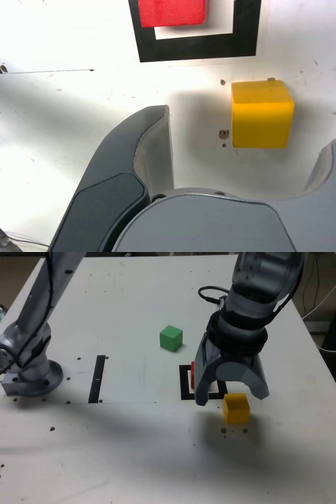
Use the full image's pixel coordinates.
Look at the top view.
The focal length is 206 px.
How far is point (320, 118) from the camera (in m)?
0.176
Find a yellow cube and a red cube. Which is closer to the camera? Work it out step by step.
Yellow cube: pixel (262, 113), depth ≈ 14.3 cm
Red cube: pixel (170, 11), depth ≈ 12.0 cm
Compare the depths: 12.0 < 14.3
Answer: red cube
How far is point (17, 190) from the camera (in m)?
0.386
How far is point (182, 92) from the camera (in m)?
0.194
